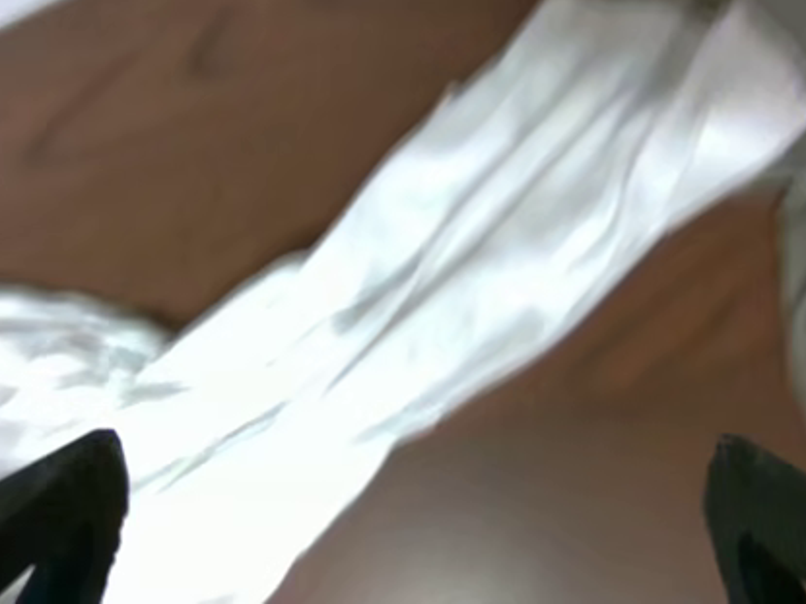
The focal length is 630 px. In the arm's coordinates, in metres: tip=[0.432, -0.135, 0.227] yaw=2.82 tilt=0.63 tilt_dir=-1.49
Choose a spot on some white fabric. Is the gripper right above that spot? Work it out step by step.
White fabric: at (638, 105)
Spot straight below the gripper: (541, 385)
Offset right in the image ≈ 0.051 m
Offset up in the image ≈ 0.136 m
Image right, in the arm's axes = (cos(yaw), sin(yaw)) = (cos(2.82), sin(2.82)) = (-0.949, 0.316)
Image up, in the arm's axes = (-sin(yaw), cos(yaw)) = (-0.316, -0.949)
Move = offset right * image right + offset up * image up = 0.051 * (-0.949, 0.316) + 0.136 * (-0.316, -0.949) = (-0.091, -0.113) m
Goal = tip + move = (0.432, -0.135) + (-0.091, -0.113) = (0.341, -0.248) m
Length of the move = sqrt((-0.091)^2 + (-0.113)^2) = 0.145 m
Lined up (within 0.02 m)? 0.145 >= 0.02, so no
